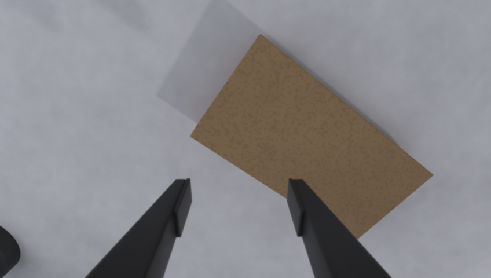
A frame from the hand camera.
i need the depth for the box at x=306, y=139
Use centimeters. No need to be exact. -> 19
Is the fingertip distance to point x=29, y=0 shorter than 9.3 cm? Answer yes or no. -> No.
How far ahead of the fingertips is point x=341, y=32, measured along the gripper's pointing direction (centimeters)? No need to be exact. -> 10
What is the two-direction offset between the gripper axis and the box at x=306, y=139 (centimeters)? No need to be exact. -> right: 6 / up: 0
